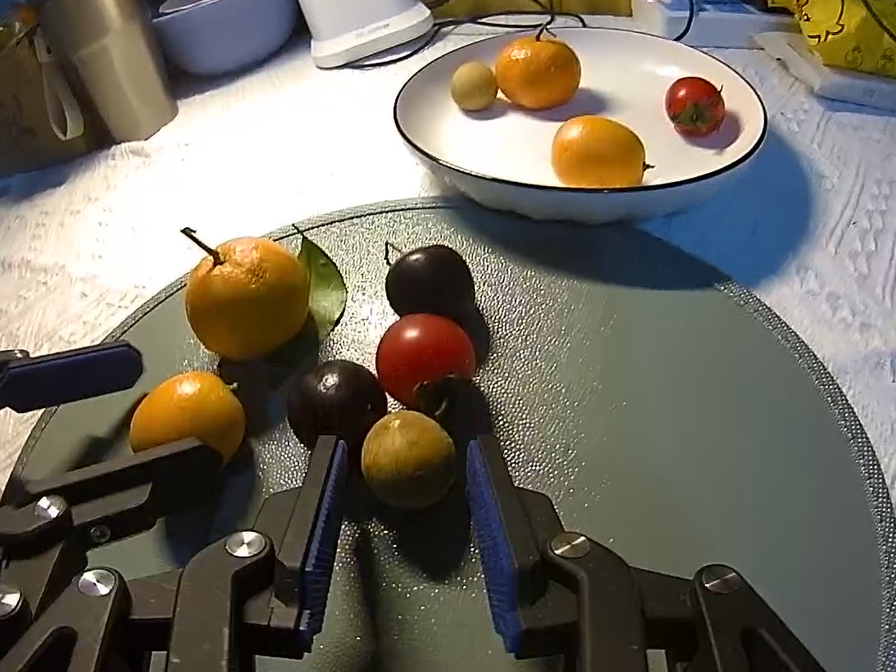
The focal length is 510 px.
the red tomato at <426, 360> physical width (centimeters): 2.7
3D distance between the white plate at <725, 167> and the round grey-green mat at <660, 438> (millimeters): 99
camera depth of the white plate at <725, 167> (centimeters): 14.8
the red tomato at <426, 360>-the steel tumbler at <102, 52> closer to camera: red tomato
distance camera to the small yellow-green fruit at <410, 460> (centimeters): 11.7
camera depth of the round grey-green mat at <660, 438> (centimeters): 12.5
